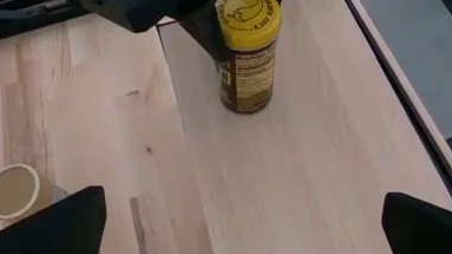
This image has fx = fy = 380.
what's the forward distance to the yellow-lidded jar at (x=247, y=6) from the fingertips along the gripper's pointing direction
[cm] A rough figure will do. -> 19
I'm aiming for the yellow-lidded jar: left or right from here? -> right
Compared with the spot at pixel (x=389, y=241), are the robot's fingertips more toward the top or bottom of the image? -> top
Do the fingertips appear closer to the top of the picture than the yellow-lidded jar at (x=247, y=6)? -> no
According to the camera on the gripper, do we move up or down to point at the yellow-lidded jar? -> up
